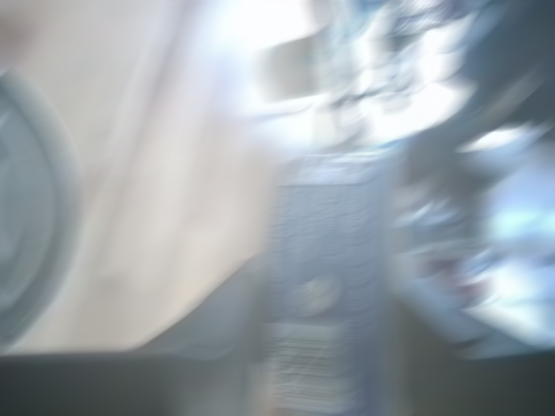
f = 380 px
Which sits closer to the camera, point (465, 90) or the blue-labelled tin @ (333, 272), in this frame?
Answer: The blue-labelled tin @ (333, 272)
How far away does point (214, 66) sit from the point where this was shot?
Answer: 0.274 m
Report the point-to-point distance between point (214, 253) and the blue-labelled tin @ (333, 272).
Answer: 0.184 m
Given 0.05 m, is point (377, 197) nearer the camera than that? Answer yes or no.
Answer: No
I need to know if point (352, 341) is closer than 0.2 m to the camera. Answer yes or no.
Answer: Yes
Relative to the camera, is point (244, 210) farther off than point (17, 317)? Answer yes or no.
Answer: Yes
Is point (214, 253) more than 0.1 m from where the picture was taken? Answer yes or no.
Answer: Yes
